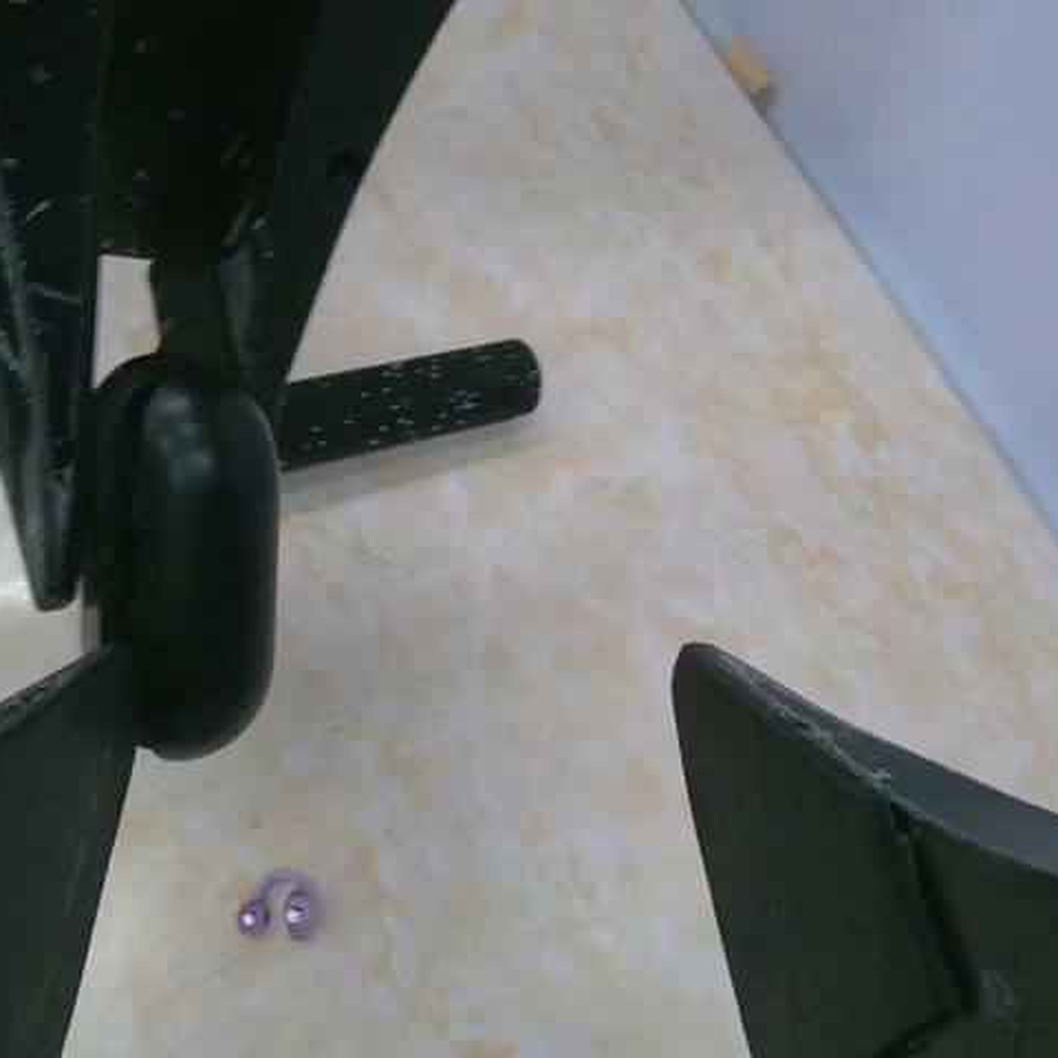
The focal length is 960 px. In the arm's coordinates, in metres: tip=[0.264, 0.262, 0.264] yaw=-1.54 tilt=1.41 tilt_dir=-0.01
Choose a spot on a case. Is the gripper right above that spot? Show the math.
Case: at (186, 554)
Where the gripper would land: (245, 914)
Gap right in the image ~ -0.036 m
Gap up in the image ~ 0.012 m
Image right, in the arm's axes = (cos(yaw), sin(yaw)) = (cos(-1.54), sin(-1.54)) = (0.031, -1.000)
Image up, in the arm's axes = (-sin(yaw), cos(yaw)) = (1.000, 0.031)
Move = gap right * image right + gap up * image up = -0.036 * (0.031, -1.000) + 0.012 * (1.000, 0.031) = (0.011, 0.036) m
New position = tip + move = (0.264, 0.262) + (0.011, 0.036) = (0.275, 0.298) m
Length of the move = sqrt(0.011**2 + 0.036**2) = 0.038 m
Lined up (within 0.02 m)? 0.038 >= 0.02, so no
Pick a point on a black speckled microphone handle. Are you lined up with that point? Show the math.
Black speckled microphone handle: at (413, 402)
Where the gripper would land: (245, 914)
Gap right in the image ~ 0.053 m
Gap up in the image ~ 0.224 m
Image right, in the arm's axes = (cos(yaw), sin(yaw)) = (cos(-1.54), sin(-1.54)) = (0.031, -1.000)
Image up, in the arm's axes = (-sin(yaw), cos(yaw)) = (1.000, 0.031)
Move = gap right * image right + gap up * image up = 0.053 * (0.031, -1.000) + 0.224 * (1.000, 0.031) = (0.226, -0.046) m
New position = tip + move = (0.264, 0.262) + (0.226, -0.046) = (0.490, 0.216) m
Length of the move = sqrt(0.226**2 + (-0.046)**2) = 0.231 m
Lined up (within 0.02 m)? 0.231 >= 0.02, so no
